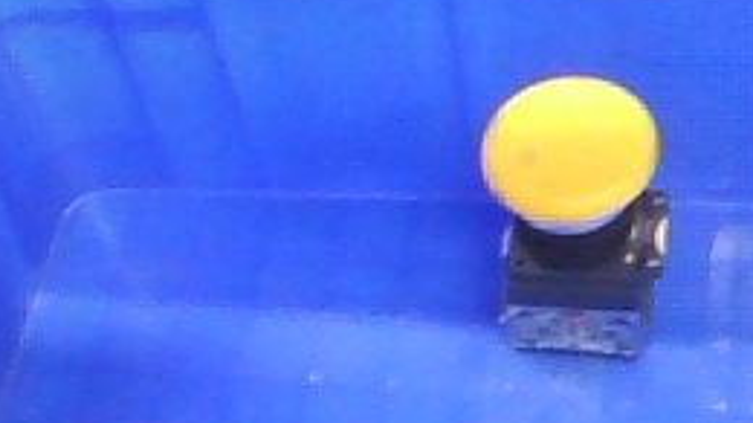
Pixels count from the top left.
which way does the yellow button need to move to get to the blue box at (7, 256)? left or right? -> Left
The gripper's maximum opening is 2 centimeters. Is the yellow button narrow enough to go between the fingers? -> No
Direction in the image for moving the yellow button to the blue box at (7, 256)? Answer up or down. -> Down
